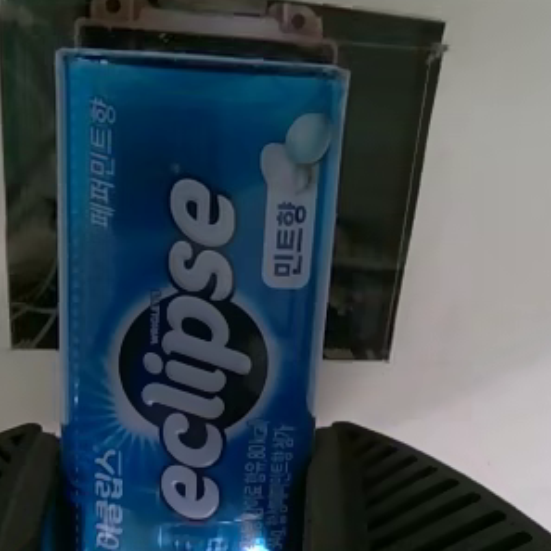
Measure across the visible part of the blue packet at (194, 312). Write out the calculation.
Physical span ≈ 3.7 cm
Edge pixels: (62, 312), (323, 312)
Span in pixels = 323 - 62 = 261 px
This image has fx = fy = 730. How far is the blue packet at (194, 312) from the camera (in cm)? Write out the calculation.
Distance = focal length * physical span / span in pixels = 730 * 3.7 / 261 = 10.3 cm
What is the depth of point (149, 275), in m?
0.10
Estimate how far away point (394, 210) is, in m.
0.13
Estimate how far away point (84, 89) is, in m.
0.09
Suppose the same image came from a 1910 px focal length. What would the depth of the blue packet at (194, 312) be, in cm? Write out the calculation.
Distance = focal length * physical span / span in pixels = 1910 * 3.7 / 261 = 27.1 cm
